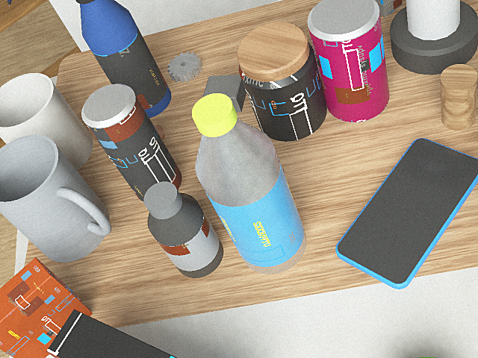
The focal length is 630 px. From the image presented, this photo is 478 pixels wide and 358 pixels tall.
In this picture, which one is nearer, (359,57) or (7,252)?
(359,57)

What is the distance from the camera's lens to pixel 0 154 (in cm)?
60.8

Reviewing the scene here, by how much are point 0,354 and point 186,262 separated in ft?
4.38

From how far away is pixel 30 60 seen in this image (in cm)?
243.6

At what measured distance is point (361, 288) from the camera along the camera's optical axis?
1.789ft

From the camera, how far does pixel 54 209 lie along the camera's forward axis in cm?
58.6

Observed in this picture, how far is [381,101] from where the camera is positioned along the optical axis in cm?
63.3

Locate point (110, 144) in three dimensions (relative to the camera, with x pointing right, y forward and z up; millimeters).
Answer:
(-118, 578, 32)

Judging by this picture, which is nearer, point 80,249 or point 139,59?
point 80,249

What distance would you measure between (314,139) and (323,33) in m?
0.13

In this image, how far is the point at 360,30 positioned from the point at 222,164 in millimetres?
194

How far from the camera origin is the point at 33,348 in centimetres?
57.1

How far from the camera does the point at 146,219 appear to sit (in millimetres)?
653

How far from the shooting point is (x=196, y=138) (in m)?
0.70

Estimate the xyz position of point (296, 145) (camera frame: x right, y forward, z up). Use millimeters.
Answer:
(60, 657, 36)

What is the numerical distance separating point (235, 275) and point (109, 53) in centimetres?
26.8

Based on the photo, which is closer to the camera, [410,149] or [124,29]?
[410,149]

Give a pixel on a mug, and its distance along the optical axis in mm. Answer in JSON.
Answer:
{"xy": [47, 121], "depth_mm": 661}
